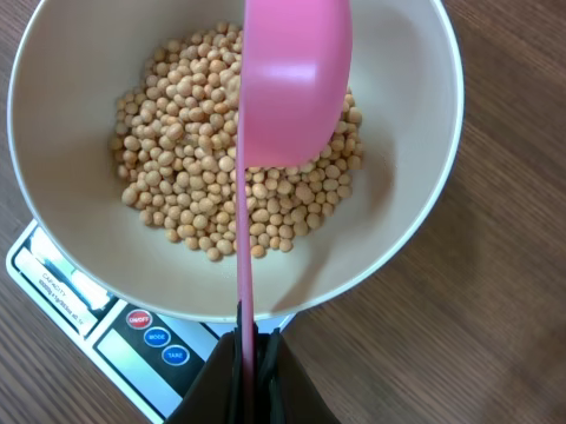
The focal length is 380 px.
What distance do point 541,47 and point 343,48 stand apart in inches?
8.06

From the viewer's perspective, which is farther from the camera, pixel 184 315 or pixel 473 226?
pixel 473 226

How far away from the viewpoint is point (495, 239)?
23.1cm

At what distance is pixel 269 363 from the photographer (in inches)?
2.95

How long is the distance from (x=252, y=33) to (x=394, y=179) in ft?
0.283

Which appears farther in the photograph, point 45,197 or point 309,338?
point 309,338

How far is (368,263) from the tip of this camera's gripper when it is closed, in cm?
5.5

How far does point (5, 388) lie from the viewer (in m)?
0.219

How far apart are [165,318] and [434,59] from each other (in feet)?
0.579

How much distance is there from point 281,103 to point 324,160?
8.1cm

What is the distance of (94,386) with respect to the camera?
219mm

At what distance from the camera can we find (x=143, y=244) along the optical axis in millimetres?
170

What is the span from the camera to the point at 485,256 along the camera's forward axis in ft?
0.752

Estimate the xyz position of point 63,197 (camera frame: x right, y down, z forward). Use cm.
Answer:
(-8.9, -0.6, 14.8)

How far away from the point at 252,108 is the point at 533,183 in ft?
0.651

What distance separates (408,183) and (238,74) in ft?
0.315

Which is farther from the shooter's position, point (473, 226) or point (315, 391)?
point (473, 226)

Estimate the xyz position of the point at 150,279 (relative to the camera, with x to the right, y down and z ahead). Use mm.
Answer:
(-52, 26, 146)

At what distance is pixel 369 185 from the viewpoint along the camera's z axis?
181mm

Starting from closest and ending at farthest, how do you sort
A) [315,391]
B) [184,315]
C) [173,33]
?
[315,391] → [184,315] → [173,33]

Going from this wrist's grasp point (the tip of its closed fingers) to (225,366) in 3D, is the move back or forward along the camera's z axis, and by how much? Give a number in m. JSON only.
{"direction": "back", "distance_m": 0.022}

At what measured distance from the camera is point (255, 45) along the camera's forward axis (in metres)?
0.109

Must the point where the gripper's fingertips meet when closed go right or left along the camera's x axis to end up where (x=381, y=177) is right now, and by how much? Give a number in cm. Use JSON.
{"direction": "right", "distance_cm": 5.1}

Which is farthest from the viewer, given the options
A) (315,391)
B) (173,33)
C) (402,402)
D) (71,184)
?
(402,402)

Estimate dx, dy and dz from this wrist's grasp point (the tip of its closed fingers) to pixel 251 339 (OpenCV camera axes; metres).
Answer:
(0.000, -0.007, -0.011)

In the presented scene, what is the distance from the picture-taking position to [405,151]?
16.3cm

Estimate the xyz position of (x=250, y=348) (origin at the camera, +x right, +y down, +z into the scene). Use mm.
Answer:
(-7, 29, 82)
